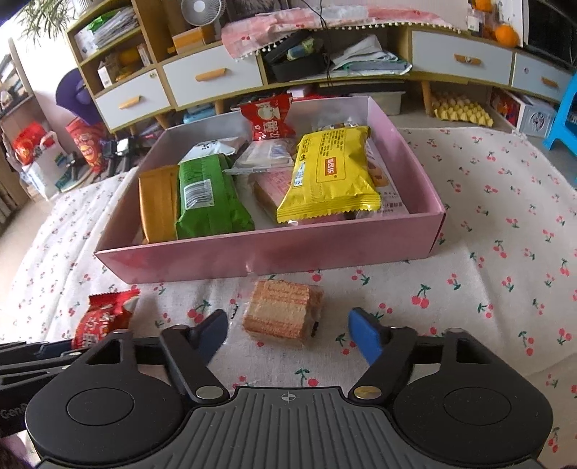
Input: Teleop here, how wide is the wafer pack seen at (283, 312) so I can set the jaws (centimeters)? Return JSON.
Output: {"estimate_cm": 4.2}
Input: Which is the more faraway one, the wafer pack seen at (283, 312) or the gold packet seen at (158, 203)? Return JSON.
Output: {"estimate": "gold packet"}
Input: Not the pixel distance, the real one: how far is the gold packet seen at (158, 203) from the wafer pack seen at (283, 312) (centimeters)? Return JSON.
Output: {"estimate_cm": 14.3}
